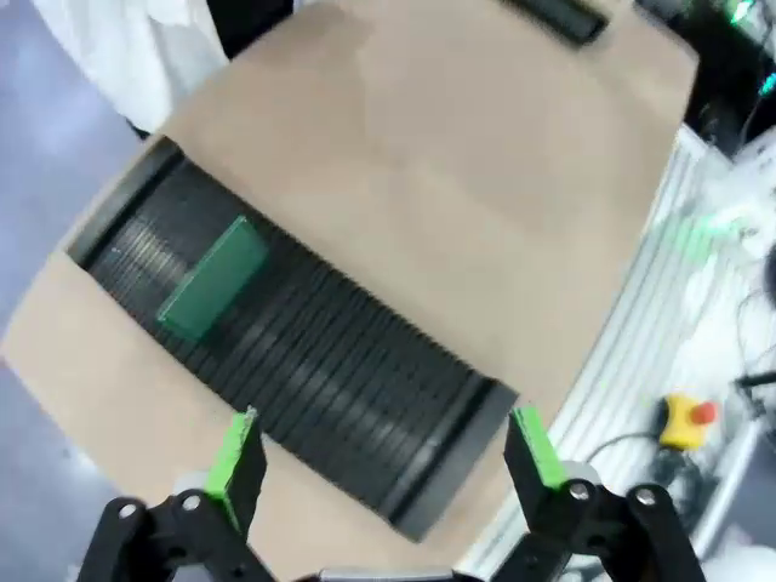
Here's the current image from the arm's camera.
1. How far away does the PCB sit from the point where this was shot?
I'd say 38.8 cm.
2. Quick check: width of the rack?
Maybe 17.4 cm.
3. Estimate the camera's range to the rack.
43.0 cm, roughly.
